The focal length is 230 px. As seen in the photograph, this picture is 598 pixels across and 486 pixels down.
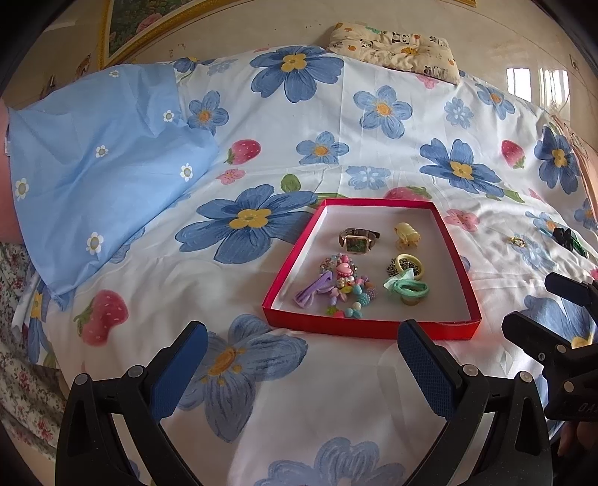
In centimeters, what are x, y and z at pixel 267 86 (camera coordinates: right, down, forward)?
(-10.6, -51.3, 56.0)

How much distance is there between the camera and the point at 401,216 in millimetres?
418

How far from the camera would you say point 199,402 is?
16.9 centimetres

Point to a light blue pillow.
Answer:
(96, 176)

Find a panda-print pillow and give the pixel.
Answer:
(395, 48)

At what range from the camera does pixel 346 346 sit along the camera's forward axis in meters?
0.196

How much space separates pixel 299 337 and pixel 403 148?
653mm

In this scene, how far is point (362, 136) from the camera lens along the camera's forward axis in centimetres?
60.9

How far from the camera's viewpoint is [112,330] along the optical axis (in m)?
0.245

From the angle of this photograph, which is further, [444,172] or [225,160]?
[225,160]

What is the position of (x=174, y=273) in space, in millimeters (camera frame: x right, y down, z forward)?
(-203, 28, 325)

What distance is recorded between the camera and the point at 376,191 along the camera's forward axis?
531mm

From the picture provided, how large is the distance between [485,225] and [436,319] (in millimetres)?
307

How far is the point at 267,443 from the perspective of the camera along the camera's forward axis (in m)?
0.132

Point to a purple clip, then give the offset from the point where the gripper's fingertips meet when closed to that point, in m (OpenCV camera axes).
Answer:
[311, 289], offset (0.011, 0.005, 0.140)

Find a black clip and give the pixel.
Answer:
(564,237)

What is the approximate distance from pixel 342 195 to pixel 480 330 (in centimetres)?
42.3

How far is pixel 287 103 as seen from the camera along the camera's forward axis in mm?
582

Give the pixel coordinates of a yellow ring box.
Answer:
(409, 264)

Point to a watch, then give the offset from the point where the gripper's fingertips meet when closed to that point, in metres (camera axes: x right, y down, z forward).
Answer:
[357,239], offset (0.086, -0.059, 0.220)

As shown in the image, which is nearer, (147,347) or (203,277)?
(147,347)

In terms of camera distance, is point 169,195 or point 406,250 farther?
point 169,195
